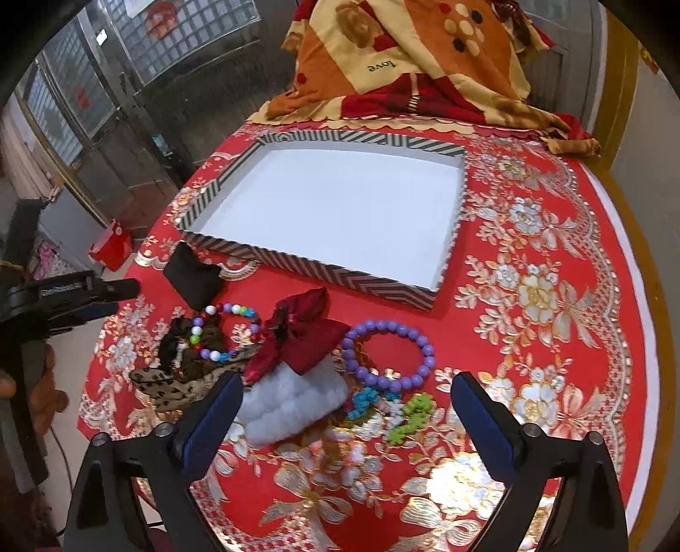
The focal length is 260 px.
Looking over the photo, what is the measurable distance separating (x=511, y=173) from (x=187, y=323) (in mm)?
448

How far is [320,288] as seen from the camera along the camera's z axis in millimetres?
246

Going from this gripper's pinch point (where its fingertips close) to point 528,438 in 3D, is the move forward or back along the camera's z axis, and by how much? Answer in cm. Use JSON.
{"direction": "back", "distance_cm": 7.1}

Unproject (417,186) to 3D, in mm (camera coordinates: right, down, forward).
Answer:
(91, -140, 287)

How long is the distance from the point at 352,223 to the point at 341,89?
0.392 meters

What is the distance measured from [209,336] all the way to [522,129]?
23.29 inches

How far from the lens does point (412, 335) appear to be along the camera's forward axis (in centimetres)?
20.5

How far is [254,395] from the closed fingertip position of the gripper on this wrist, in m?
0.081

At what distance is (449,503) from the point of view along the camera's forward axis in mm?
141

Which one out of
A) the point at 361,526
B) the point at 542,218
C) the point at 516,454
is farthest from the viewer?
the point at 542,218

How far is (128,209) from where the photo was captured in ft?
4.655

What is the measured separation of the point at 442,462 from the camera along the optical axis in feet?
0.521

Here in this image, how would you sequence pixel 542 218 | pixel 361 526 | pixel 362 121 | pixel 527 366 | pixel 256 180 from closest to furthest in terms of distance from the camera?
pixel 361 526 → pixel 527 366 → pixel 542 218 → pixel 256 180 → pixel 362 121

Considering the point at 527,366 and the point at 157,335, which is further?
the point at 157,335

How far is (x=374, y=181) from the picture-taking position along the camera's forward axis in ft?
0.998

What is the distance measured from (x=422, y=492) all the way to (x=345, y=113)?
568 mm

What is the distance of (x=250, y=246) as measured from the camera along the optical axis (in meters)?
0.241

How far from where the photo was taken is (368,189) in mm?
298

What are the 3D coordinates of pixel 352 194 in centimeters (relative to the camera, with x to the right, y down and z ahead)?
(1.1, -13.0, 29.8)

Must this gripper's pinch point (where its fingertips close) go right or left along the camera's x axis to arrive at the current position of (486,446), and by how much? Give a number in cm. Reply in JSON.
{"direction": "right", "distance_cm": 5.0}

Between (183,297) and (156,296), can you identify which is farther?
(156,296)

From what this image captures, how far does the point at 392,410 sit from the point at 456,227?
15.9 centimetres

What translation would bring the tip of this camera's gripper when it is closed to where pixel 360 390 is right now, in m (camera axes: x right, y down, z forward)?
(0.012, 0.031, 0.064)

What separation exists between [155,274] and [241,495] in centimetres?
31.8

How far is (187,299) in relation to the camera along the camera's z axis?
0.252 meters

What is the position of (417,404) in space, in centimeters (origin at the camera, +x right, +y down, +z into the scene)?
(5.4, 7.4, 17.3)
